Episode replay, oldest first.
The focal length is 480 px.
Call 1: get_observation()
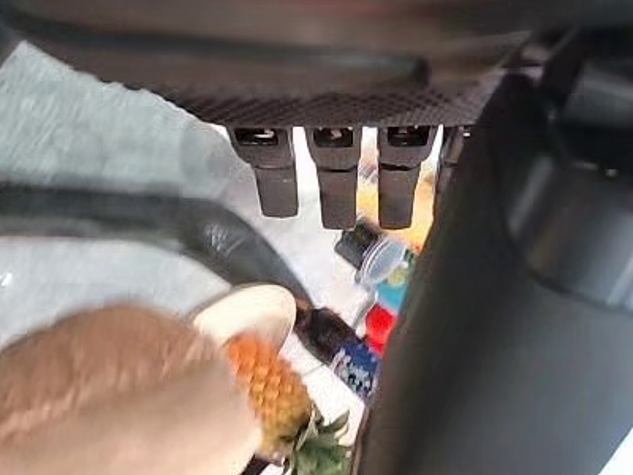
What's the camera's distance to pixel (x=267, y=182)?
16.0 cm
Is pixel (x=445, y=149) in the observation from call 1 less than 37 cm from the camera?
Yes
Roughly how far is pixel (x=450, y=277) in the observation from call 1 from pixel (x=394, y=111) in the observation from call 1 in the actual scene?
2.9 cm
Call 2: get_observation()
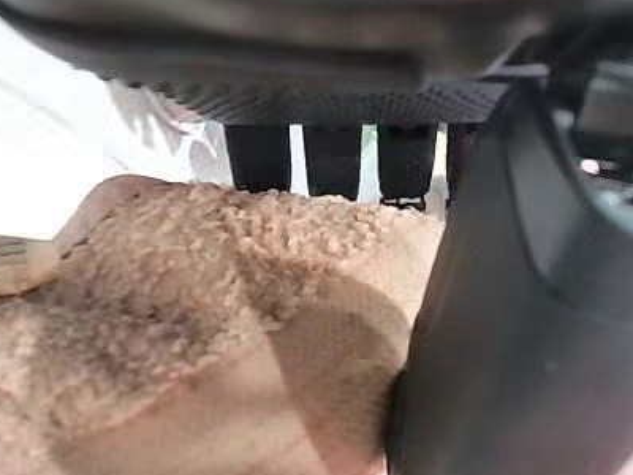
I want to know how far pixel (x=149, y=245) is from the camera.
8.5 cm
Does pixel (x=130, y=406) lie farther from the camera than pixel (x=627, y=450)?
Yes
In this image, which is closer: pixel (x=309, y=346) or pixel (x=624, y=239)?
Pixel (x=624, y=239)
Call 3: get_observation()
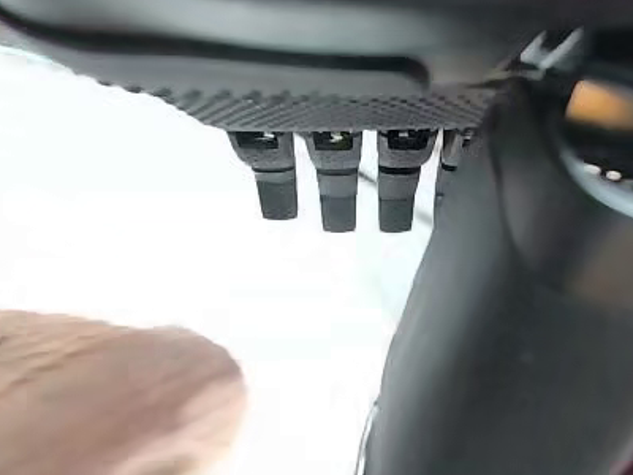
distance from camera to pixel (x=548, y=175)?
5.1 cm
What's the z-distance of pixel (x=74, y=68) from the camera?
6.5 cm
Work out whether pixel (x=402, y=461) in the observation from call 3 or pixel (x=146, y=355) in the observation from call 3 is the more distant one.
Pixel (x=146, y=355) in the observation from call 3
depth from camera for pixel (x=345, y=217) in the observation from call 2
8.4 cm
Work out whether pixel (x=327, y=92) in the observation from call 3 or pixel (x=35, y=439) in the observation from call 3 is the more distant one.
Pixel (x=35, y=439) in the observation from call 3
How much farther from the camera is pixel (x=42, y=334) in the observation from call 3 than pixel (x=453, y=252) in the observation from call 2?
2.7 cm
